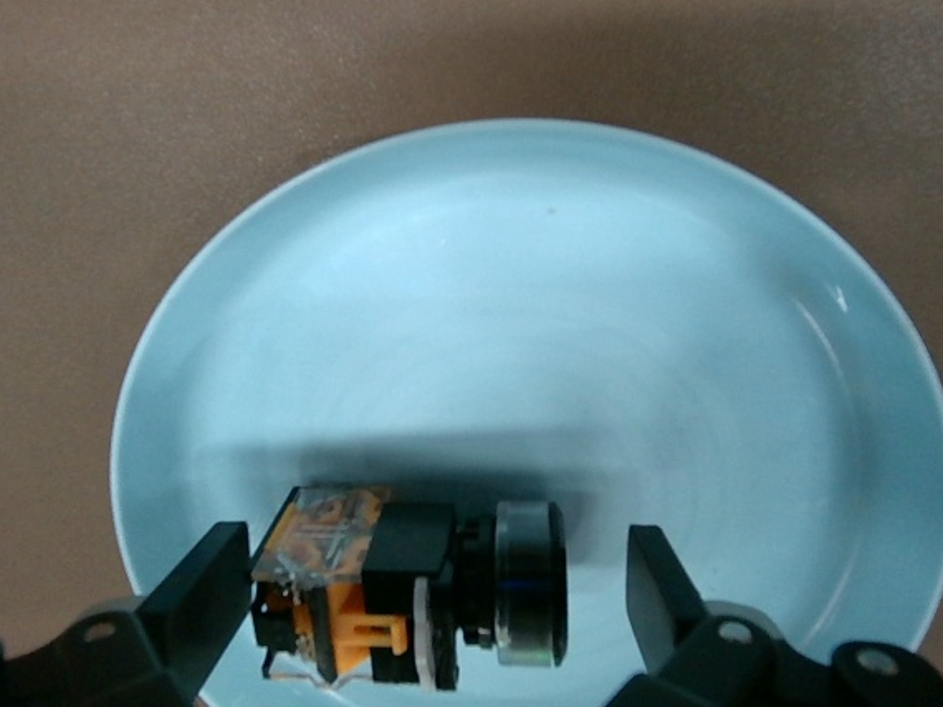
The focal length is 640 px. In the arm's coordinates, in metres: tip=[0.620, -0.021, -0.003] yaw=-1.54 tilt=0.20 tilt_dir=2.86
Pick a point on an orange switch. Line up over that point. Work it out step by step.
Orange switch: at (399, 585)
Where the gripper would land: (438, 559)
Offset right in the picture ≈ -0.002 m
Offset up in the picture ≈ 0.018 m, ignoring height (the point only appears below the landing spot because of the viewpoint)
Picture right, in the arm's axes = (cos(yaw), sin(yaw)) = (cos(-1.54), sin(-1.54)) = (0.031, -1.000)
Picture up, in the arm's axes = (-sin(yaw), cos(yaw)) = (1.000, 0.031)
Move = offset right · picture right + offset up · picture up = -0.002 · (0.031, -1.000) + 0.018 · (1.000, 0.031) = (0.018, 0.003) m
Target = tip + move = (0.620, -0.021) + (0.018, 0.003) = (0.638, -0.018) m
Length of the move = √(0.018² + 0.003²) = 0.018 m
Already lined up (within 0.02 m)? 0.018 < 0.02, so yes
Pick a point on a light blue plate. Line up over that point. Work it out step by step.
Light blue plate: at (606, 328)
Where the gripper would land: (438, 559)
Offset right in the picture ≈ 0.040 m
Offset up in the picture ≈ 0.063 m
Picture right, in the arm's axes = (cos(yaw), sin(yaw)) = (cos(-1.54), sin(-1.54)) = (0.031, -1.000)
Picture up, in the arm's axes = (-sin(yaw), cos(yaw)) = (1.000, 0.031)
Move = offset right · picture right + offset up · picture up = 0.040 · (0.031, -1.000) + 0.063 · (1.000, 0.031) = (0.064, -0.038) m
Target = tip + move = (0.620, -0.021) + (0.064, -0.038) = (0.684, -0.059) m
Length of the move = √(0.064² + (-0.038)²) = 0.074 m
Already lined up (within 0.02 m)? 0.074 ≥ 0.02, so no
